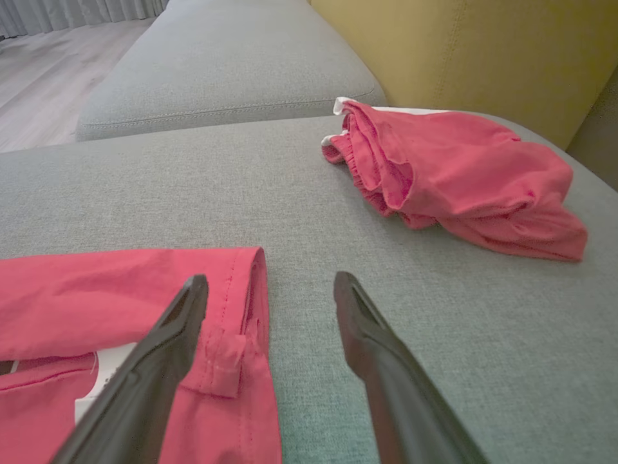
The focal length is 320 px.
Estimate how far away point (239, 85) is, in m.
0.528
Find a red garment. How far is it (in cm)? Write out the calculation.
Pixel: (447, 169)
Endpoints: (330, 141), (561, 203)
Apparent size = √((561 − 330)² + (203 − 141)²) = 239 px
Physical size ≈ 16.0 cm
Distance from the camera = focal length × physical size ÷ apparent size = 320 × 16.0 ÷ 239 = 21.4 cm
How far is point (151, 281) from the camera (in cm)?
18.9
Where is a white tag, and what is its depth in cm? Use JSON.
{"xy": [112, 356], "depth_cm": 15.9}
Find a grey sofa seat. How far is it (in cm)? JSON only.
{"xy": [235, 60], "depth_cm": 57.8}
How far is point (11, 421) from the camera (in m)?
0.151
